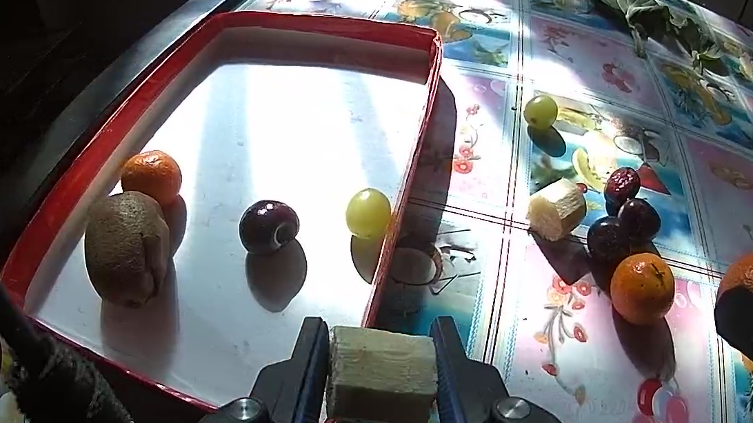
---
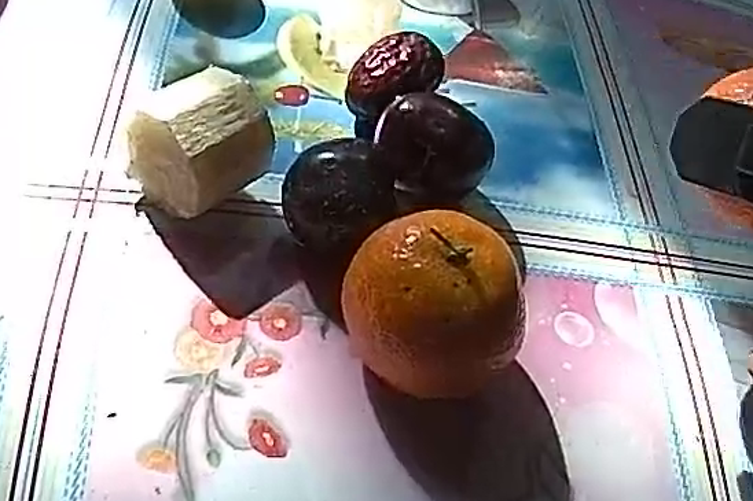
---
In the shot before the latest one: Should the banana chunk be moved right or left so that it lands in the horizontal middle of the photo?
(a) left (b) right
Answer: a
